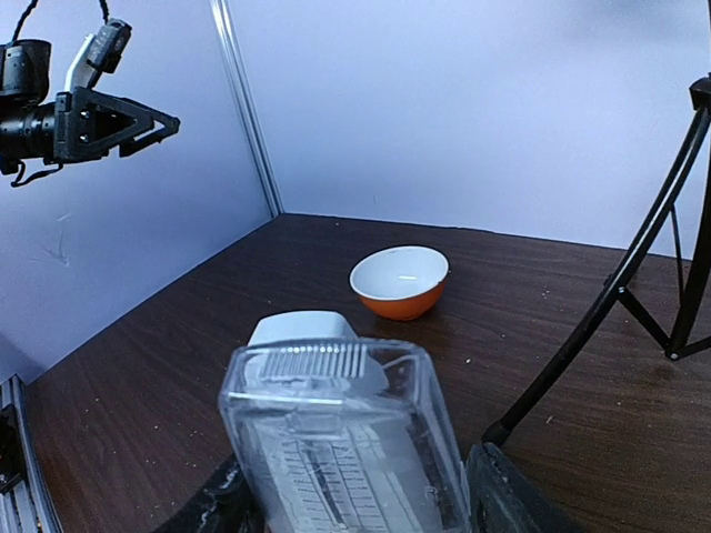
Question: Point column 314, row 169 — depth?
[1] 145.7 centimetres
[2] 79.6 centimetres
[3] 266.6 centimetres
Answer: 2

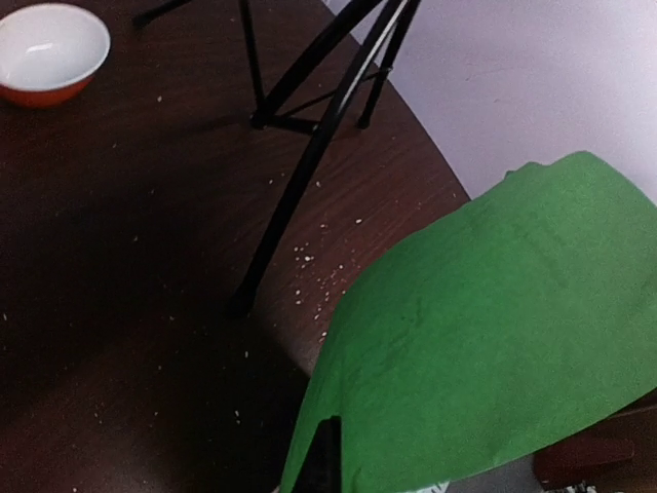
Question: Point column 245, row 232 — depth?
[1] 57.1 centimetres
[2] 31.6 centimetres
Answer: 2

